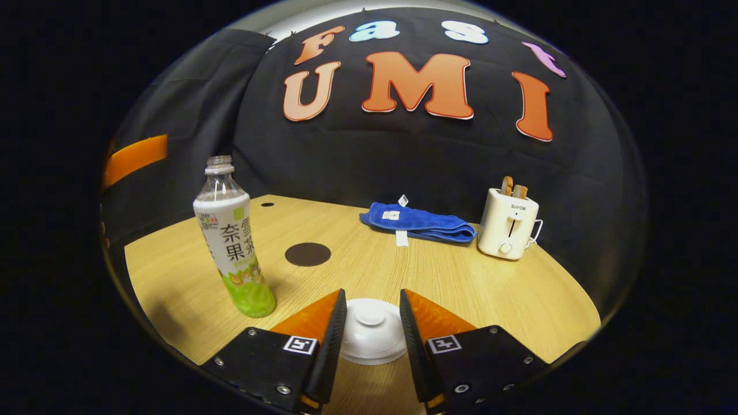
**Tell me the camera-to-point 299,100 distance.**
0.593 meters

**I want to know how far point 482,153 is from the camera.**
0.457 meters

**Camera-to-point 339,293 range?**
0.136 meters

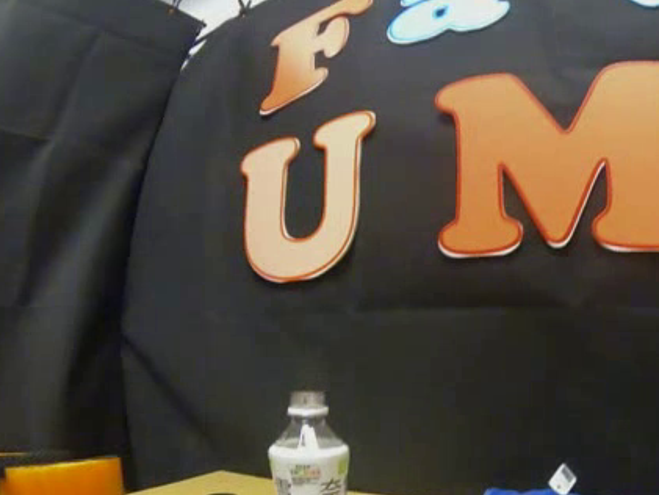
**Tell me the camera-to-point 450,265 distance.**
0.667 meters

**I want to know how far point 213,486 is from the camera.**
0.750 meters

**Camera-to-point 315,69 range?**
0.990 meters

